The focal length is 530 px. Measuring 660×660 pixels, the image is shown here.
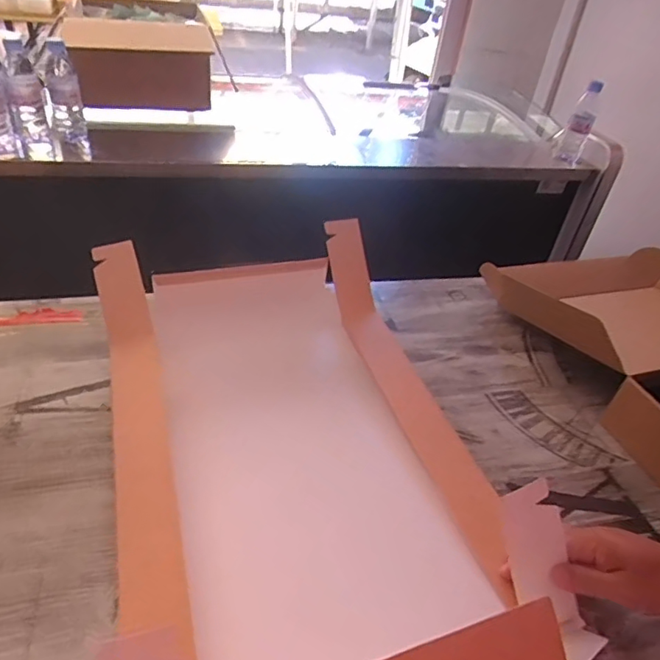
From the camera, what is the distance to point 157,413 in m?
0.599

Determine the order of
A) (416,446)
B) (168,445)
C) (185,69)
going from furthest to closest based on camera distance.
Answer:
1. (185,69)
2. (416,446)
3. (168,445)

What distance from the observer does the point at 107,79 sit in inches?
49.16

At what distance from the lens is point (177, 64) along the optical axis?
1137 millimetres

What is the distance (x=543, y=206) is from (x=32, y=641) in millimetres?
1371

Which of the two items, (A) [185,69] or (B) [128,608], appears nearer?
(B) [128,608]

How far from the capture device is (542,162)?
1432mm

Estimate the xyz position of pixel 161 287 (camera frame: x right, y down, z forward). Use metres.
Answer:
(-0.226, -0.057, 0.711)

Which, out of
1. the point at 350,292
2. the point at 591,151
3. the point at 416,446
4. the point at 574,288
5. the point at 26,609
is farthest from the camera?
the point at 591,151

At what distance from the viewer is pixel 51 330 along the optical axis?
0.755 m

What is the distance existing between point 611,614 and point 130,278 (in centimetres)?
67.5

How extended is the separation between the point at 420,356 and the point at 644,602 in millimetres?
413

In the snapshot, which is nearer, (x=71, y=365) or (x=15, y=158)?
(x=71, y=365)

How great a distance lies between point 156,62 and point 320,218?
489 millimetres

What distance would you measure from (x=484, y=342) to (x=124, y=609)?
605mm

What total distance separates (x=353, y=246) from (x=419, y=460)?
341 mm

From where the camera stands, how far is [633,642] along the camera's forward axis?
48.9 cm

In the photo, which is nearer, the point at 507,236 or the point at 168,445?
the point at 168,445

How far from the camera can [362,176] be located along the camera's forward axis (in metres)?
1.127

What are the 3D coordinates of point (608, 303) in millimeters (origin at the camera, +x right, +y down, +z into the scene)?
(503, -47, 954)

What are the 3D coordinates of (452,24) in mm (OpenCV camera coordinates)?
(482, -1200, 2078)

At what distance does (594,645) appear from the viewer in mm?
445

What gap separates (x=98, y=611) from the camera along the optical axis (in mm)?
461
